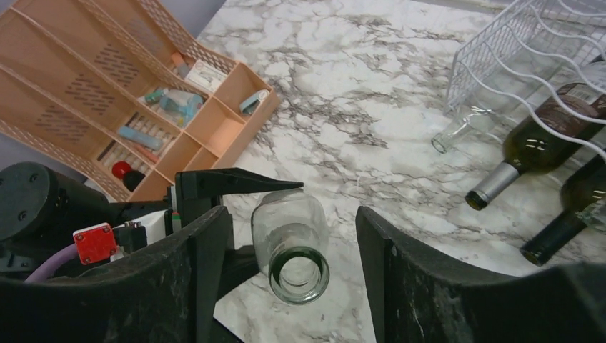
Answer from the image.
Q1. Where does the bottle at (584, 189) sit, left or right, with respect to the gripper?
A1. right

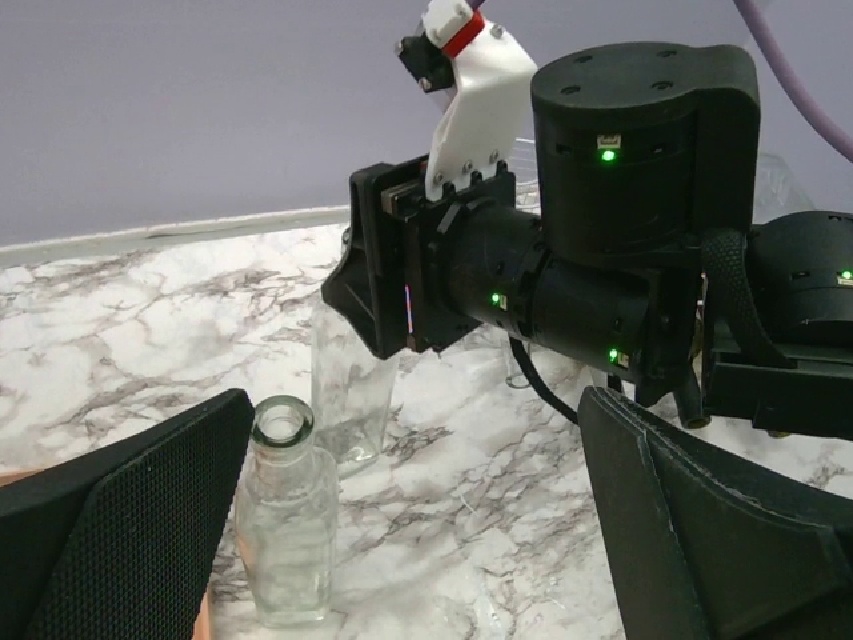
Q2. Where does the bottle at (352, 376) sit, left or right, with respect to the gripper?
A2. left

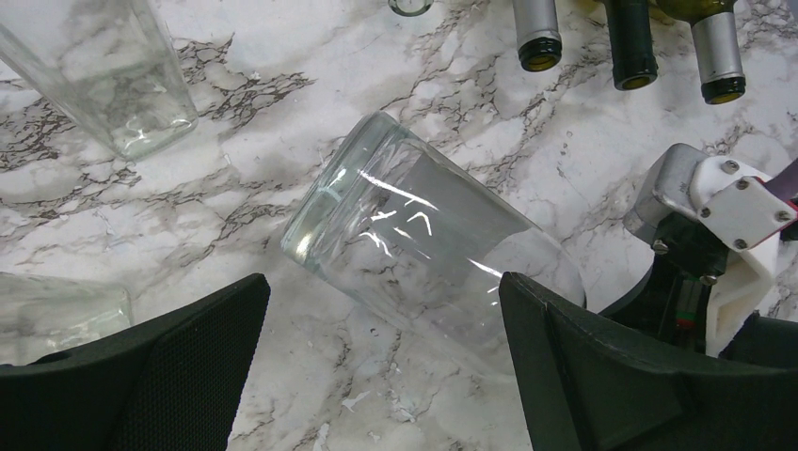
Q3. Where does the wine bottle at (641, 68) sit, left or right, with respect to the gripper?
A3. right

